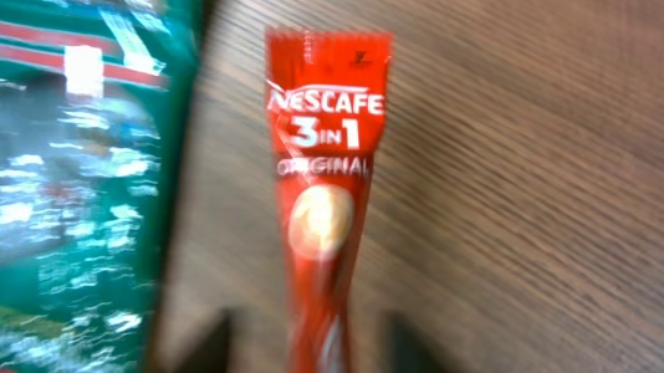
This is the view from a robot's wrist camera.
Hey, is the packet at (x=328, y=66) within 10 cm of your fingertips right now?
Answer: yes
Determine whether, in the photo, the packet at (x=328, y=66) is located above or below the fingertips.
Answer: above
